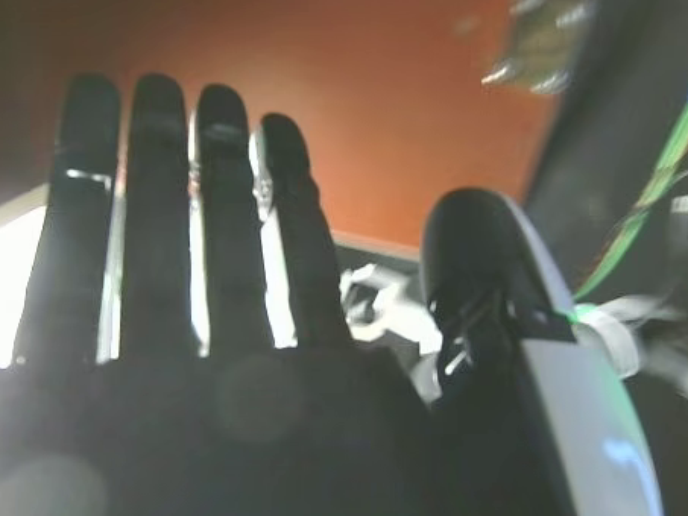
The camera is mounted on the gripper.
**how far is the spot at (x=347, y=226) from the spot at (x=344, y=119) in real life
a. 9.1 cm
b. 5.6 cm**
b.

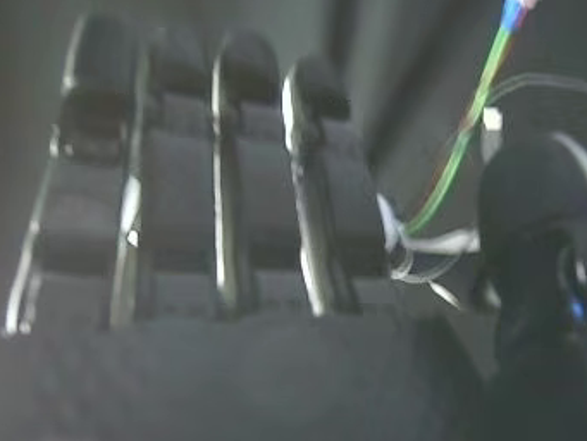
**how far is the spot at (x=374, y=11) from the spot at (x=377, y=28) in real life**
2.4 cm.

